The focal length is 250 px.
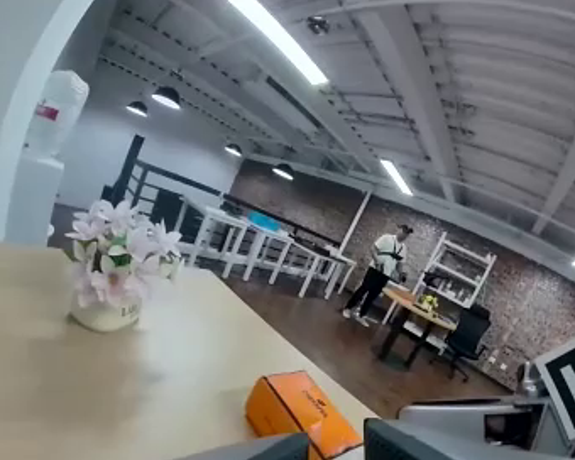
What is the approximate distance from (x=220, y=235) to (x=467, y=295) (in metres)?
4.327

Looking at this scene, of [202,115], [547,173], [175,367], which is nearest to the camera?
[175,367]

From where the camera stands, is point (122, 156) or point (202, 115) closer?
point (122, 156)

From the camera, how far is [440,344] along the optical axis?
354.5cm

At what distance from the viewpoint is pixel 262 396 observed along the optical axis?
0.293m

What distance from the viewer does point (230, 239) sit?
379.2 cm

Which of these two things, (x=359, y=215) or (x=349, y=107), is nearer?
(x=349, y=107)

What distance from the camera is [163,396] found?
0.954ft

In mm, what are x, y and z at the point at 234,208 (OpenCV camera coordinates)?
(-643, -263, 3211)

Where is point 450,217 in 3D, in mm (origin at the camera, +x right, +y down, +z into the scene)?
(3050, -377, 4325)

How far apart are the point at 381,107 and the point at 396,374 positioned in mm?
3485

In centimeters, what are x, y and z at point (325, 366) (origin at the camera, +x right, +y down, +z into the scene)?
(30.6, 118.1, 199.5)

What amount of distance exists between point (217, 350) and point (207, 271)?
0.454 metres

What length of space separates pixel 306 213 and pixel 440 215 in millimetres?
2738

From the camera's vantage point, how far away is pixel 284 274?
464.3cm

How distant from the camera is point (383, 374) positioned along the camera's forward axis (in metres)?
2.196

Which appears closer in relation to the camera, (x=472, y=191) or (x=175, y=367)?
(x=175, y=367)

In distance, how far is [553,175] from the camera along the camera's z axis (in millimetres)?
2184

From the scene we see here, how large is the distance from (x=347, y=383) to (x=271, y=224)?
2.343m

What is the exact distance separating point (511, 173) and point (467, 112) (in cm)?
124.7

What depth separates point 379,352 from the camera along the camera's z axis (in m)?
2.704

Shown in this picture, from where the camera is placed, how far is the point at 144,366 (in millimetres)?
335

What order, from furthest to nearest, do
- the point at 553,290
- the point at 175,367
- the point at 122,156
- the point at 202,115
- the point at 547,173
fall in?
the point at 202,115, the point at 122,156, the point at 553,290, the point at 547,173, the point at 175,367
